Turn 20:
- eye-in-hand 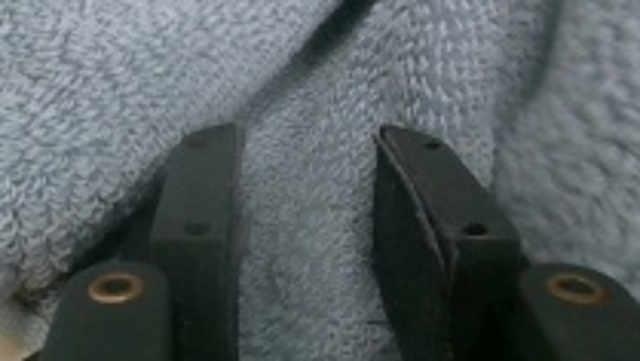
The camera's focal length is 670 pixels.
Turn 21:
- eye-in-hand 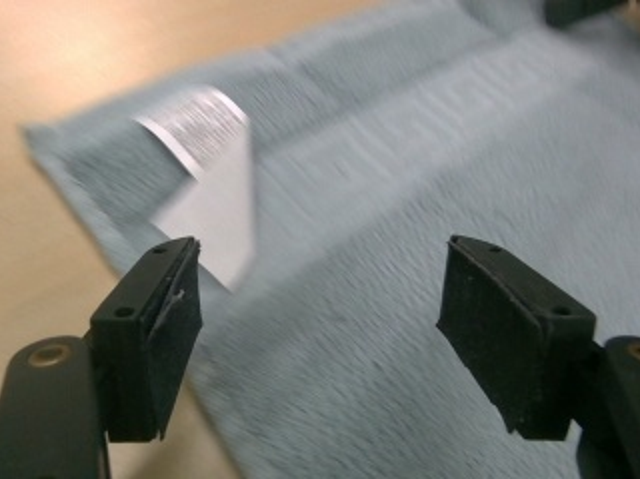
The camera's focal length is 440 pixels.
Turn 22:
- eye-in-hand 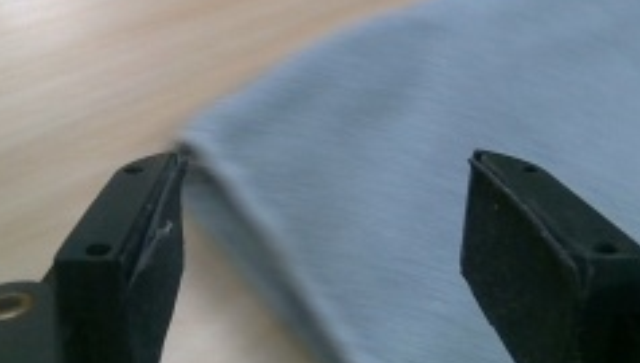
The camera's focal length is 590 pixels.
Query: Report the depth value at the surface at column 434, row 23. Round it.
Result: about 29 cm
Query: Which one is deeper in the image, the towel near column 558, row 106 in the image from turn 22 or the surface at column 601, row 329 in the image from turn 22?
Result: the towel near column 558, row 106 in the image from turn 22
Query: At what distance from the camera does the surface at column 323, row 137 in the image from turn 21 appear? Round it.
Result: about 19 cm
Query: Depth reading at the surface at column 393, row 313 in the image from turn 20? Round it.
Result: about 9 cm
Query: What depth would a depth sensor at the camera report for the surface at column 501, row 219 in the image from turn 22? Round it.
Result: about 9 cm
